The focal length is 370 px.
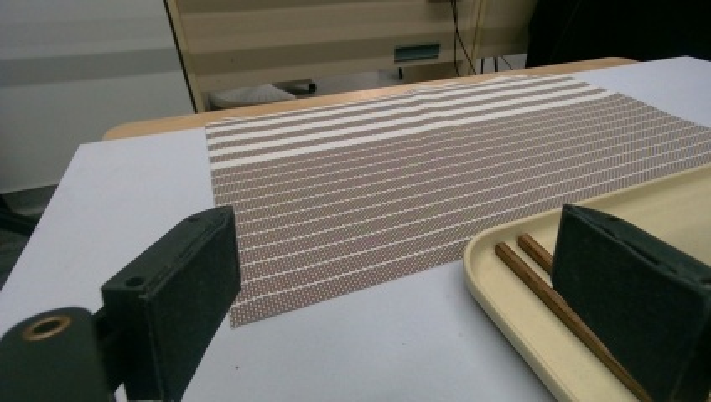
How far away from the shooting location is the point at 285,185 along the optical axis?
267 mm

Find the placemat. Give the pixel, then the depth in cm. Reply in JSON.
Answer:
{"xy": [420, 176], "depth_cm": 27.3}

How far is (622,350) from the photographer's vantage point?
0.245 feet

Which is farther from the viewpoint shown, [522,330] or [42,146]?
[42,146]

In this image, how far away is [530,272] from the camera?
185 mm

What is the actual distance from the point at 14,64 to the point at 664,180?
149.3 centimetres

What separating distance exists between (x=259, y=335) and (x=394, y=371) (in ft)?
0.20

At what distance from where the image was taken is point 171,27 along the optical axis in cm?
113.5

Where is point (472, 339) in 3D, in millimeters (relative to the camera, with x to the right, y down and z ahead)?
(52, 62, 163)

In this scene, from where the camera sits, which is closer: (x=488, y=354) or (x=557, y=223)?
(x=488, y=354)

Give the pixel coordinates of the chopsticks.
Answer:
(544, 285)

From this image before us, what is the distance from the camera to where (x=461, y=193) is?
255 mm

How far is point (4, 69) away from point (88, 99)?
0.650 feet

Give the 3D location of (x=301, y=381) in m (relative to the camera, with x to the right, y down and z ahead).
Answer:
(-0.023, 0.074, 0.148)

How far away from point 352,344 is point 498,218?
12.8 centimetres

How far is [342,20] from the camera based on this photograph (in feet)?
4.36

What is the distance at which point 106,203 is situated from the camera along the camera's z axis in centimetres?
24.9

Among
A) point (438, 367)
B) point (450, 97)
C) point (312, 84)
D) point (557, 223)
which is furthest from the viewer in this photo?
point (312, 84)

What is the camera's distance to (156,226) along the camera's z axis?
22.9cm
